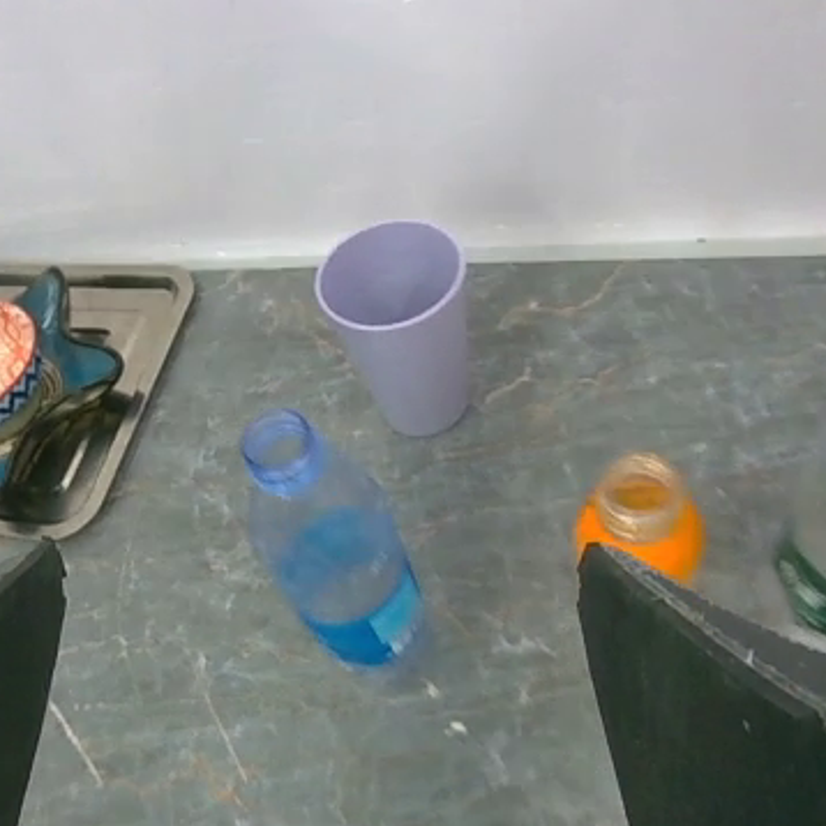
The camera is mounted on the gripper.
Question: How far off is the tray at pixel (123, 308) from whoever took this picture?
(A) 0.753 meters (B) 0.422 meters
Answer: A

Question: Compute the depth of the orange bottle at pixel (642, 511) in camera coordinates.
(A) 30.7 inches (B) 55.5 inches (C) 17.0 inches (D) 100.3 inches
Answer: C

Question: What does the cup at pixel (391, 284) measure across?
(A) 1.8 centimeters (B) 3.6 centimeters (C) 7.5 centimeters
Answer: C

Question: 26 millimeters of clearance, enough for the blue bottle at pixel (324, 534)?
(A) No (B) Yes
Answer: A

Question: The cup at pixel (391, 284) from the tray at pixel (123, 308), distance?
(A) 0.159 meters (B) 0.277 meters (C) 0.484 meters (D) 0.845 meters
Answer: B

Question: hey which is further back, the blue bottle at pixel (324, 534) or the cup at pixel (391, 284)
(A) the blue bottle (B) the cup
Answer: B

